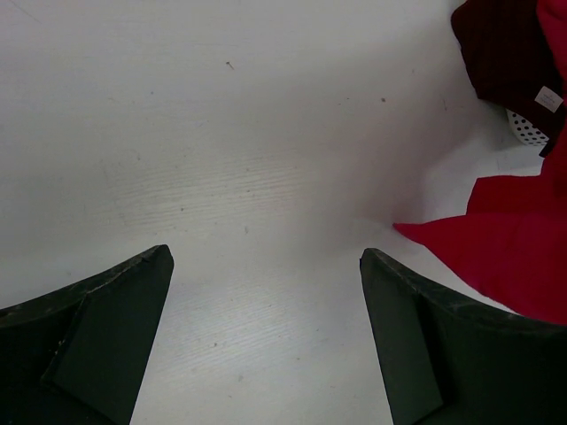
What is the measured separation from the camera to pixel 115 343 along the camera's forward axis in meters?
0.10

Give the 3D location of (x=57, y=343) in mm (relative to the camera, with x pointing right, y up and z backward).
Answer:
(-48, -28, -76)

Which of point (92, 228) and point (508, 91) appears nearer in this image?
point (92, 228)

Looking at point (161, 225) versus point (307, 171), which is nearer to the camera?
point (161, 225)

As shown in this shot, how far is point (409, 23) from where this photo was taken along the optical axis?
18.97 inches

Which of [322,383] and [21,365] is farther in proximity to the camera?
[322,383]

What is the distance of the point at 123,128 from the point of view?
0.33 m

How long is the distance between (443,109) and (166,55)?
37.8 cm

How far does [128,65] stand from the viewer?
13.06 inches

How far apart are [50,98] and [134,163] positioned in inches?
3.45

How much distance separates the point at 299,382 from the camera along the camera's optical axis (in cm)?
37.7

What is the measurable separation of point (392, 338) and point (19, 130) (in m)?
0.34

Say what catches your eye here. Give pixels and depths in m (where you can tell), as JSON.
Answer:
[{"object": "white lattice basket", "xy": [531, 133], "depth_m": 0.518}, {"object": "dark maroon t-shirt", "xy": [505, 53], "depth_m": 0.483}, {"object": "red cloth", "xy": [509, 257]}]

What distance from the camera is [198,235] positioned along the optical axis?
0.35 meters

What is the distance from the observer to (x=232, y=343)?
35.2 centimetres

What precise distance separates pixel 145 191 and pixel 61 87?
0.384ft

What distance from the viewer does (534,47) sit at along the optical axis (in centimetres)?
45.8

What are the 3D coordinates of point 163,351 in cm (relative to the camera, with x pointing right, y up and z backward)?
(-10.7, -12.8, -32.6)
